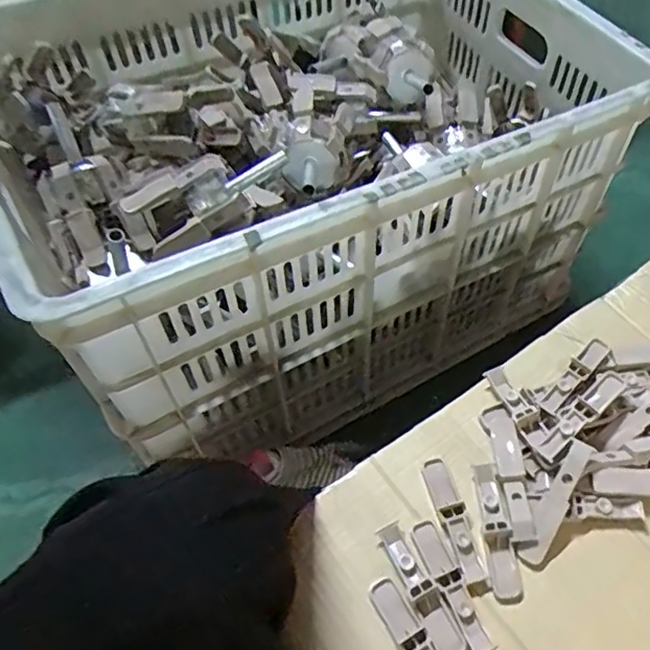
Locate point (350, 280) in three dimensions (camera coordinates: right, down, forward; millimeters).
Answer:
(28, -44, 614)

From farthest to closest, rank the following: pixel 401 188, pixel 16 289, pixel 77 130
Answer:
pixel 77 130
pixel 401 188
pixel 16 289

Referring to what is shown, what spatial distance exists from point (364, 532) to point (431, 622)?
0.08m

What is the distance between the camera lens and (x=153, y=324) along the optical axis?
20.17 inches

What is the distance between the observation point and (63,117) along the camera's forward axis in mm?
693

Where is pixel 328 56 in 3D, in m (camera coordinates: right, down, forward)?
(0.007, -0.337, 0.776)

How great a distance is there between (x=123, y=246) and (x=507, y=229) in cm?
41.0

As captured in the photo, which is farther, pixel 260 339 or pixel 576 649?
pixel 260 339

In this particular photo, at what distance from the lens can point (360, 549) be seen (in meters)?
0.45

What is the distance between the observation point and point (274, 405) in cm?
69.8

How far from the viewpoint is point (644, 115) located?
624mm

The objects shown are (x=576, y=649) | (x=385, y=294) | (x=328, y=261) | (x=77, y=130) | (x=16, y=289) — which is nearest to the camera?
(x=576, y=649)

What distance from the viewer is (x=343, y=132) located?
0.65 metres

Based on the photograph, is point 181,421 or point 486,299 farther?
point 486,299

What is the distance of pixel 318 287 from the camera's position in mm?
601

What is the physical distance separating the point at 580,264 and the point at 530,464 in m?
0.77

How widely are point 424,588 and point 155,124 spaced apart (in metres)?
0.55

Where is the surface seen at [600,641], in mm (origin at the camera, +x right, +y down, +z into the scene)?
(193, 222, 403)

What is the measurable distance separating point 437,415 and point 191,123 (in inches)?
17.66

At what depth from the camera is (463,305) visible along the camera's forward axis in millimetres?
774

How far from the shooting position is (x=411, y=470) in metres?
0.48

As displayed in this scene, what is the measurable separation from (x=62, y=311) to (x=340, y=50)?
49.7cm

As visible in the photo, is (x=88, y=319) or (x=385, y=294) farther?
(x=385, y=294)
